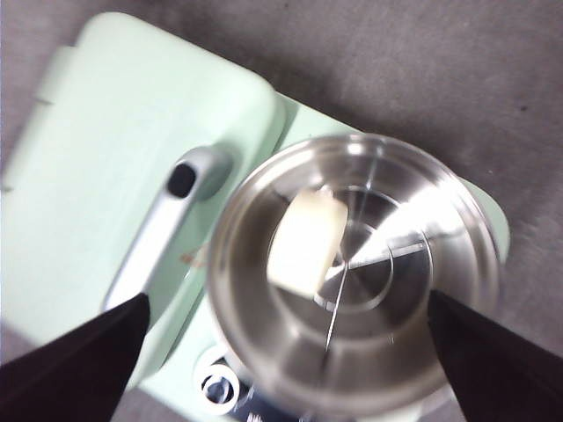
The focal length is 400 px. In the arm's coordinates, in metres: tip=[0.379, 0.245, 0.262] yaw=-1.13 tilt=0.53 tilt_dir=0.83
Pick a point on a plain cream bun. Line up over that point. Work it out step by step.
Plain cream bun: pixel (303, 241)
Going straight down, the gripper lands at: (336, 278)
Offset right in the picture ≈ -0.013 m
Offset up in the picture ≈ 0.023 m
Picture right, in the arm's axes = (cos(yaw), sin(yaw)) = (cos(-1.13), sin(-1.13)) = (0.427, -0.904)
Picture up, in the arm's axes = (-sin(yaw), cos(yaw)) = (0.904, 0.427)
Move = offset right × picture right + offset up × picture up = -0.013 × (0.427, -0.904) + 0.023 × (0.904, 0.427) = (0.015, 0.022) m
Goal = tip + move = (0.379, 0.245) + (0.015, 0.022) = (0.394, 0.267) m
Distance to move = √(0.015² + 0.022²) = 0.027 m
Lined up to begin with (within 0.02 m)? 0.027 ≥ 0.02, so no
